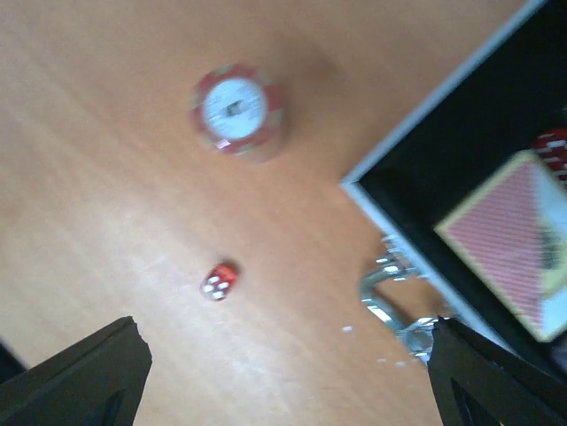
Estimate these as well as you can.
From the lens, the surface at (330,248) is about 8.8 inches away.
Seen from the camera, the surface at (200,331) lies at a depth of 9.2 inches.
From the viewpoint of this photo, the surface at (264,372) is 9.2 inches away.
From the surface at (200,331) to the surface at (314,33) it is 8.1 inches.
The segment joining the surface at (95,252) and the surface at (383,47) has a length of 9.0 inches.
